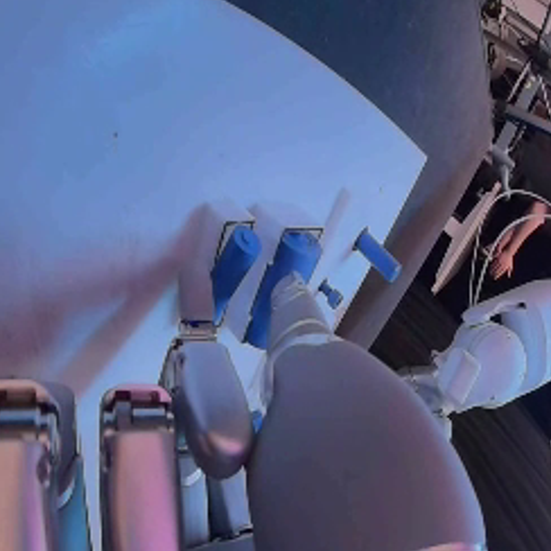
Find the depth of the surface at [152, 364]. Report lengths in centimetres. 15.7
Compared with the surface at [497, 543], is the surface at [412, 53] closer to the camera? Yes
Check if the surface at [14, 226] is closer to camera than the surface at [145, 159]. Yes
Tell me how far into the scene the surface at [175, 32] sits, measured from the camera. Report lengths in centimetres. 8.7
